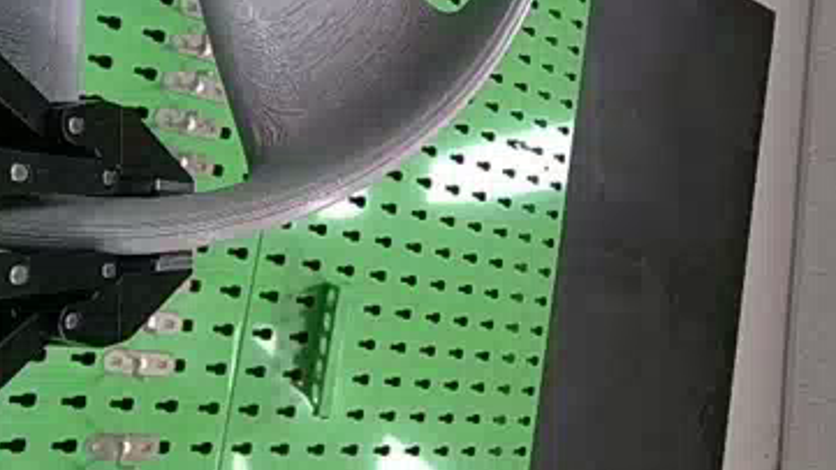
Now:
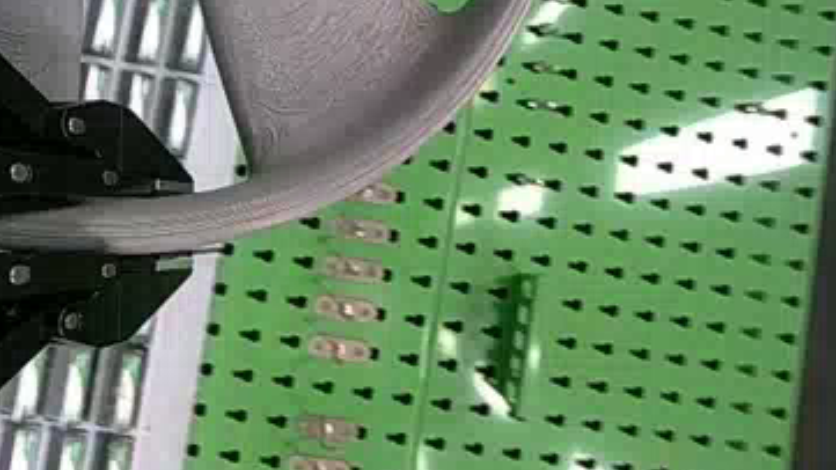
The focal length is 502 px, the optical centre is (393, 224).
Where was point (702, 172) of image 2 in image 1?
[480, 195]
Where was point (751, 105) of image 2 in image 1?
[517, 142]
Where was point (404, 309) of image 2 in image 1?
[211, 319]
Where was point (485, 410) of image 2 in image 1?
[291, 412]
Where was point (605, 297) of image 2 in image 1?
[400, 302]
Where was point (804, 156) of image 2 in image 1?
[552, 185]
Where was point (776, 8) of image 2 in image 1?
[537, 66]
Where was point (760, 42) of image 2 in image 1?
[525, 92]
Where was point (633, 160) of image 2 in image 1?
[427, 183]
